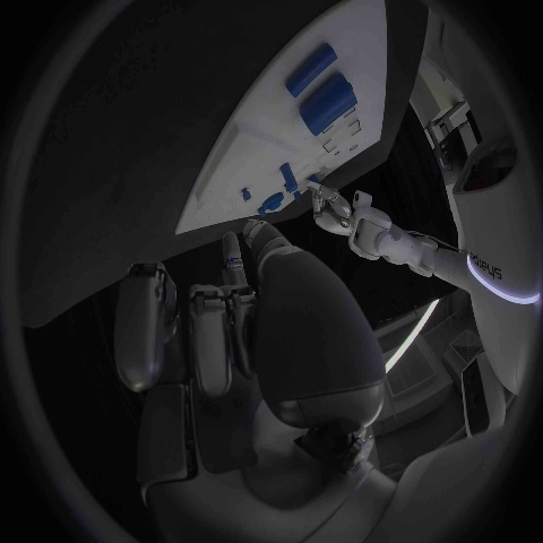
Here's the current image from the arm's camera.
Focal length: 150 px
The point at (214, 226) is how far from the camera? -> 372 mm
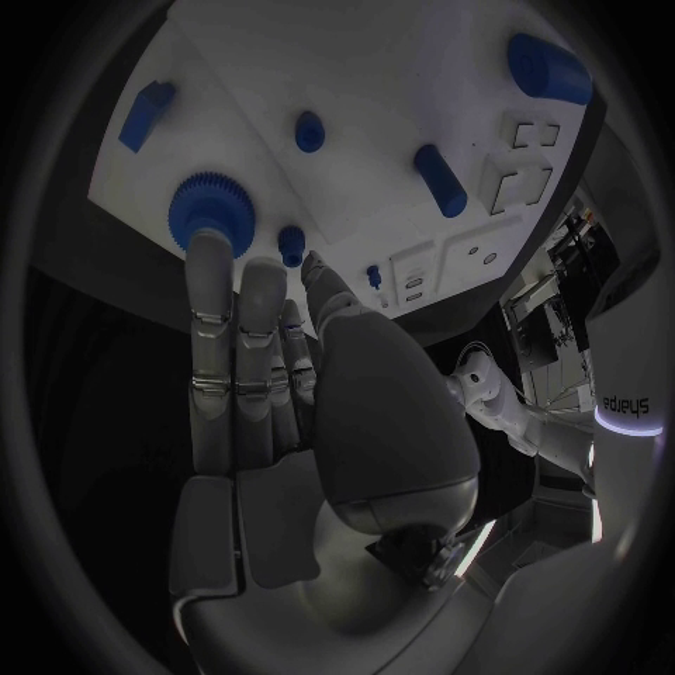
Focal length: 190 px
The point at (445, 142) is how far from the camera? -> 83 mm
